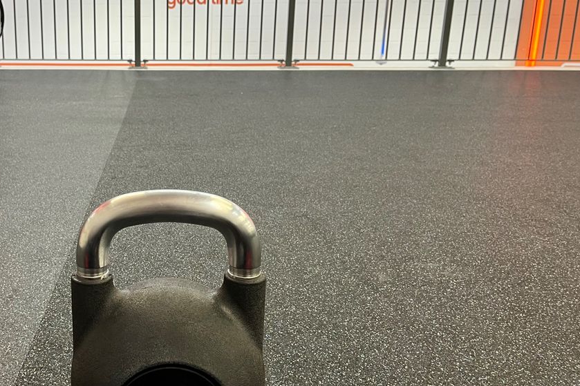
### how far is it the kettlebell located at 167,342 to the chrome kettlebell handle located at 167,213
4.9 inches

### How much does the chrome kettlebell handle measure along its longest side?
6.6 inches

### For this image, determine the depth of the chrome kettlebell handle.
36.1 inches

